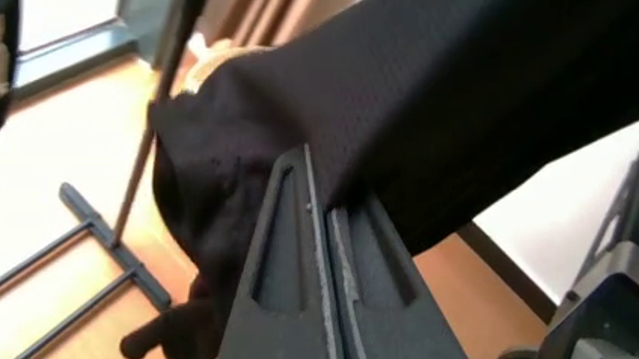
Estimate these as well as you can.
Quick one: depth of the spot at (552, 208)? 1.54 meters.
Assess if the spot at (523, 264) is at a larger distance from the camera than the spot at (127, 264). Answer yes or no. Yes.
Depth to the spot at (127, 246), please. 1.19 meters.
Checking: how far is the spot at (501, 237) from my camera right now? 1.70 meters.
